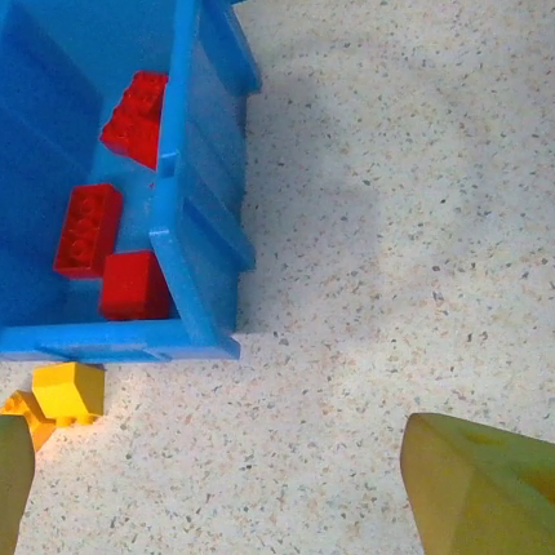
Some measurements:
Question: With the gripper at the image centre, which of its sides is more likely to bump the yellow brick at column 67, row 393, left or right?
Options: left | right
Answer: left

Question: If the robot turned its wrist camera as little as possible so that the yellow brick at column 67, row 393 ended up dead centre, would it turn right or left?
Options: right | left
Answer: left

